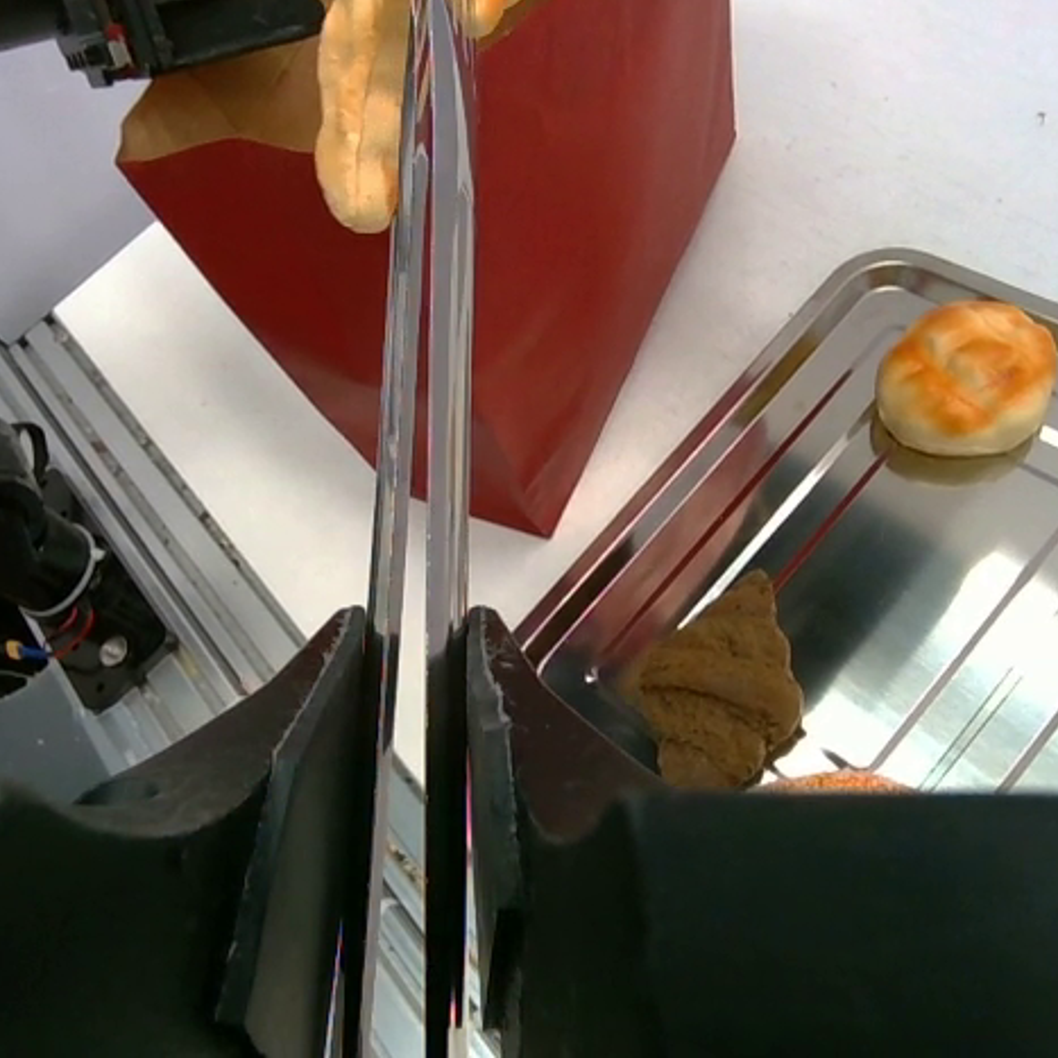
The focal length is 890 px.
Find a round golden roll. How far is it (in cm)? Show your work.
Position in the image: (968, 379)
Opposite edges: (967, 302), (967, 456)
Size in the image = 456 - 302 = 154 px
True size: about 7.5 cm
Depth = focal length * true size / size in the image = 890 * 7.5 / 154 = 43.3 cm
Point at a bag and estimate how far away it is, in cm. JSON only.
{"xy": [606, 96], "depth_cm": 35.6}
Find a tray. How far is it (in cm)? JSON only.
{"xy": [979, 610], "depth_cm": 41.3}
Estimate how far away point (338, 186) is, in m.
0.254
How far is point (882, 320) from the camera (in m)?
0.495
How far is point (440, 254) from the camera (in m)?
0.152
